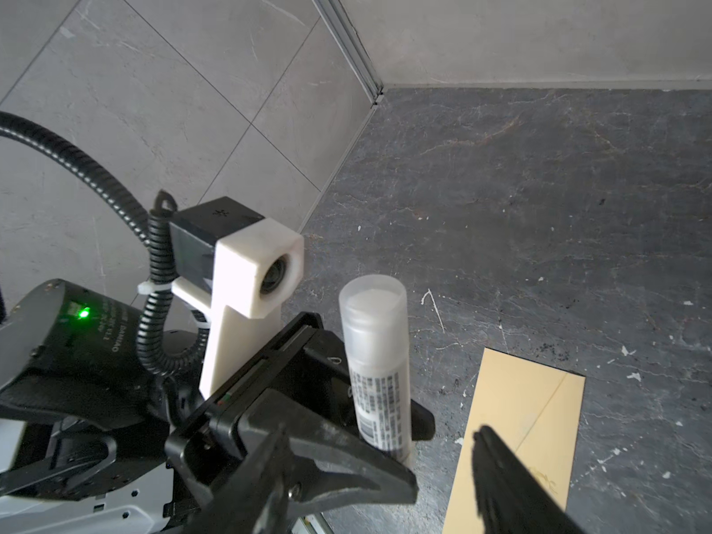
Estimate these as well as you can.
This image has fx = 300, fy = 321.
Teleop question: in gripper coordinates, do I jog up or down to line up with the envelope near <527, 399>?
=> It's down.
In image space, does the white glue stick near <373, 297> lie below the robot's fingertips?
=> No.
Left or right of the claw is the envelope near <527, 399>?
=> Easy: right.
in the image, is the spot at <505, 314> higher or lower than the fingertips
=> In the image, the spot at <505, 314> appears higher than the fingertips.
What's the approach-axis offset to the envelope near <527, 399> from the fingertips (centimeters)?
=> 18.1 cm.
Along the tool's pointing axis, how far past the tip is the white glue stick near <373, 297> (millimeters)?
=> Approx. 30 mm.
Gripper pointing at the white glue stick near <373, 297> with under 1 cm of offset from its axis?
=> no
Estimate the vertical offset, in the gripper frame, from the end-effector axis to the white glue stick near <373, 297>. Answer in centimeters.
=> It's 3.0 cm up in the gripper's frame.
